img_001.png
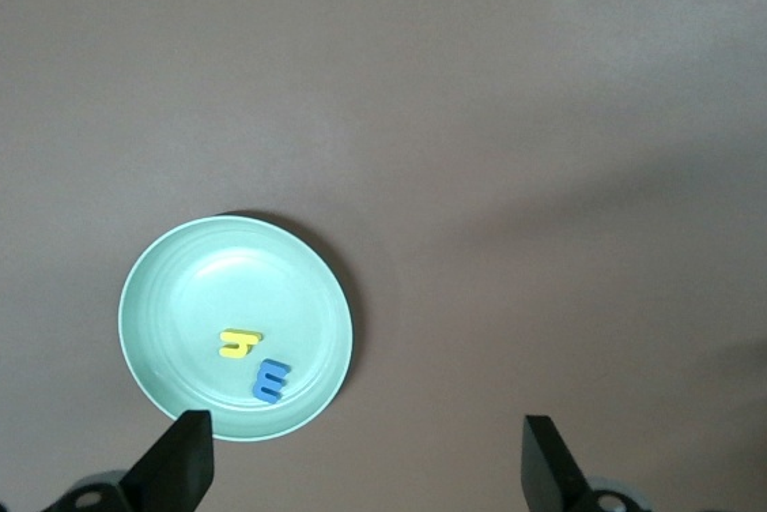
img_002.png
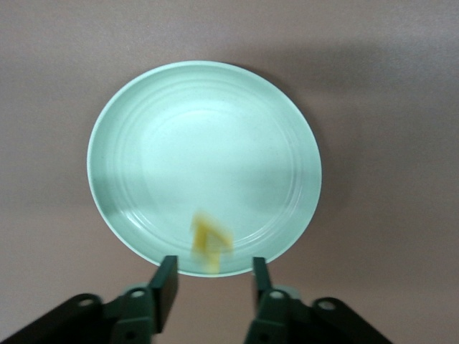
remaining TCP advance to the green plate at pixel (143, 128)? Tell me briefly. Around 8.5 centimetres to go.
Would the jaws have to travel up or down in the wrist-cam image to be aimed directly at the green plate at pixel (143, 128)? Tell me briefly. The gripper should go up.
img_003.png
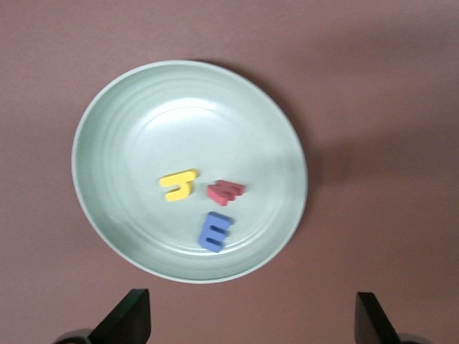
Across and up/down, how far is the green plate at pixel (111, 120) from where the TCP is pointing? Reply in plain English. 12.8 centimetres to the left and 9.9 centimetres up in the end effector's frame.
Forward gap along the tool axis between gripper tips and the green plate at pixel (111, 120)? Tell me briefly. The green plate at pixel (111, 120) is 13.7 centimetres ahead.
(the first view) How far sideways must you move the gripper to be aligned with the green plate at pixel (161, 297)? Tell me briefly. It's 19.9 centimetres to the left.
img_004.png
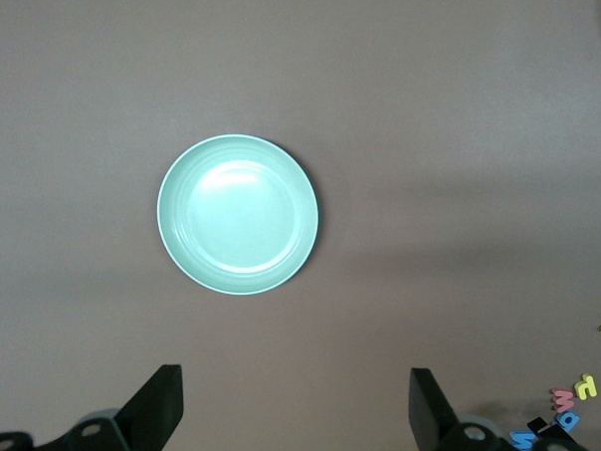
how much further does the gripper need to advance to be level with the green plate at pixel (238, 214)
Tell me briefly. 33.7 centimetres forward.
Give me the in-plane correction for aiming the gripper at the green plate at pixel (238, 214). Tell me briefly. Just 9.7 centimetres to the left and 6.7 centimetres up.
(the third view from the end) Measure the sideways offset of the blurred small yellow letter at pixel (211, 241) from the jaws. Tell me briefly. I'd say 1.1 centimetres to the left.
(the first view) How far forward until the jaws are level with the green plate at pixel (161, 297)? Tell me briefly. Approx. 29.0 centimetres.
